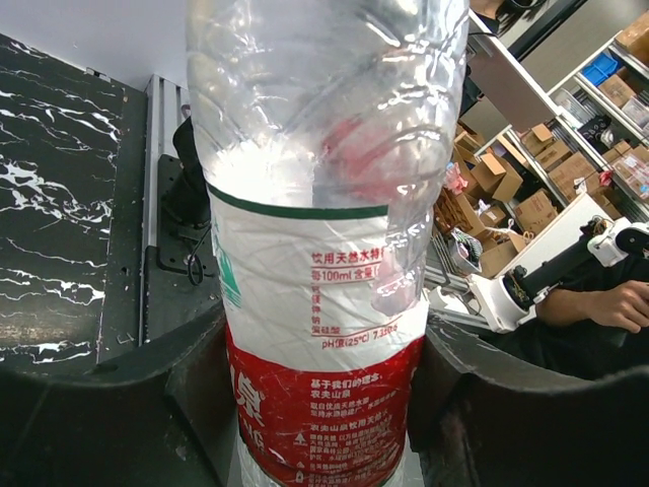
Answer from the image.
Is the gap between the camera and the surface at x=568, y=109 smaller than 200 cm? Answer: No.
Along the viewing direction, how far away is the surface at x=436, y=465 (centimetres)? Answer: Roughly 9.0 cm from the viewpoint.
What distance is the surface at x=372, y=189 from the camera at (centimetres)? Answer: Estimated at 7.3 cm.
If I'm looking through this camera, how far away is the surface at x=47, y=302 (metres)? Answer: Around 0.363 m.
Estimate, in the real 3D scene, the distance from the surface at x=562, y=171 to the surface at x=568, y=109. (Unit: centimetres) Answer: Just about 77.1 cm.
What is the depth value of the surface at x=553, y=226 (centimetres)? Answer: About 294.5 cm.
